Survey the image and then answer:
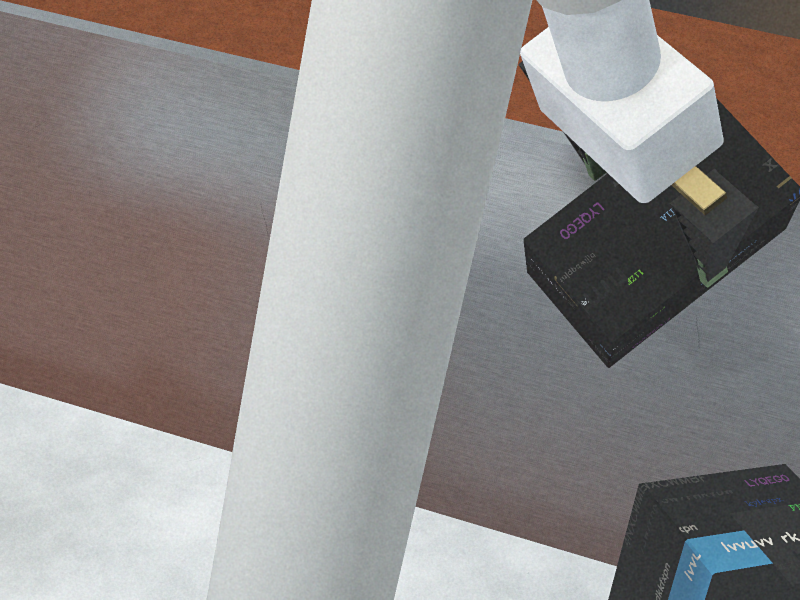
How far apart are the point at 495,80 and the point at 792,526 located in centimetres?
22.6

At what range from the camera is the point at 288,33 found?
4068 millimetres

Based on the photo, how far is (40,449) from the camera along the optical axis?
2.586 feet

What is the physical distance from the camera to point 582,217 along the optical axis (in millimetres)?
765

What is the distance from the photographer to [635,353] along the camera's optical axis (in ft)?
3.003

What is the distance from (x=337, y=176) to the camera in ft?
1.097

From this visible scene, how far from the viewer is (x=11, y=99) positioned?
38.41 inches

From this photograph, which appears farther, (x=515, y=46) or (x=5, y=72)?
(x=5, y=72)

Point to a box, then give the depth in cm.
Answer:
(643, 247), 75.7 cm

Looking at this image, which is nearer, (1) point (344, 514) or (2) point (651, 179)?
(1) point (344, 514)

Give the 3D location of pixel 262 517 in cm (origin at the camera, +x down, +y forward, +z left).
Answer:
(5.9, 36.9, 3.7)

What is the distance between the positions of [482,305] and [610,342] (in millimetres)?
199

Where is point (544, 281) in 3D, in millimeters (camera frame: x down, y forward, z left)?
(-11, 796, -85)

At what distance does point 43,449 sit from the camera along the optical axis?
0.789 metres

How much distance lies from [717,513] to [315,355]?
0.638ft

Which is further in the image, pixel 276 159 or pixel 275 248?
pixel 276 159

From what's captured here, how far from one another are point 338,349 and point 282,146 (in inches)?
23.41

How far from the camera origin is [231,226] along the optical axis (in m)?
0.967
